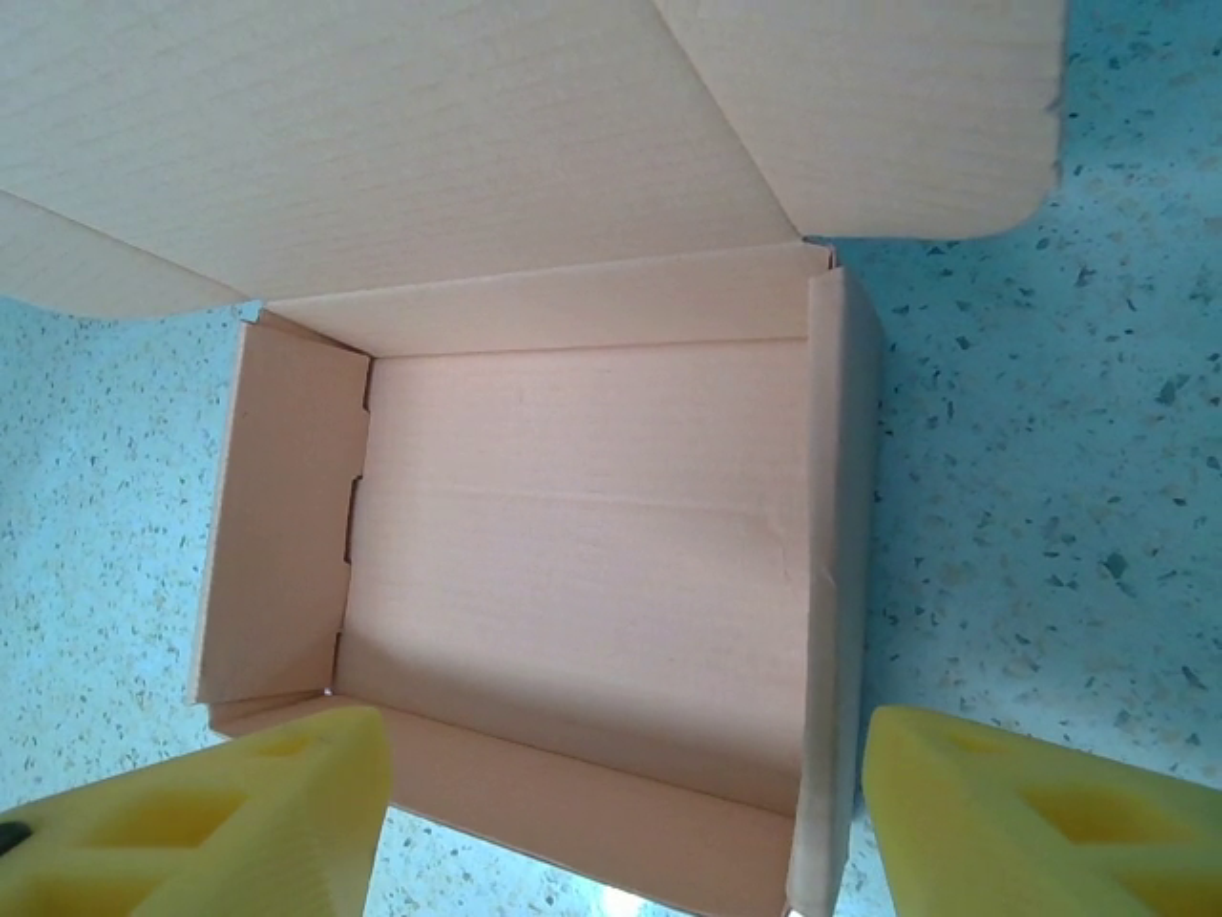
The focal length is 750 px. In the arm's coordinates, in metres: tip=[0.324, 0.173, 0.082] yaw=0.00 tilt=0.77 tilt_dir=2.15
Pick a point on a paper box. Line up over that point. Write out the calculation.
Paper box: pixel (545, 495)
Going straight down, the gripper lands at: (784, 680)
Error right in the picture ≈ -0.059 m
Error up in the picture ≈ 0.042 m
Picture right, in the arm's axes = (cos(yaw), sin(yaw)) = (cos(0.00), sin(0.00)) = (1.000, 0.000)
Picture up, in the arm's axes = (-sin(yaw), cos(yaw)) = (0.000, 1.000)
Move = error right × picture right + error up × picture up = -0.059 × (1.000, 0.000) + 0.042 × (0.000, 1.000) = (-0.059, 0.042) m
Target = tip + move = (0.324, 0.173) + (-0.059, 0.042) = (0.265, 0.215) m
Distance to move = √((-0.059)² + 0.042²) = 0.072 m
Already lined up (within 0.02 m)? 0.072 ≥ 0.02, so no
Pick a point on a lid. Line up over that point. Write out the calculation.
Lid: pixel (638, 167)
Going straight down, the gripper lands at: (784, 680)
Error right in the picture ≈ 0.005 m (measured in the arm's xy plane; from this camera angle, the point appears left of the landing spot)
Error up in the picture ≈ 0.074 m
Picture right, in the arm's axes = (cos(yaw), sin(yaw)) = (cos(0.00), sin(0.00)) = (1.000, 0.000)
Picture up, in the arm's axes = (-sin(yaw), cos(yaw)) = (0.000, 1.000)
Move = error right × picture right + error up × picture up = 0.005 × (1.000, 0.000) + 0.074 × (0.000, 1.000) = (0.005, 0.074) m
Target = tip + move = (0.324, 0.173) + (0.005, 0.074) = (0.329, 0.247) m
Distance to move = √(0.005² + 0.074²) = 0.074 m
Already lined up (within 0.02 m)? 0.074 ≥ 0.02, so no
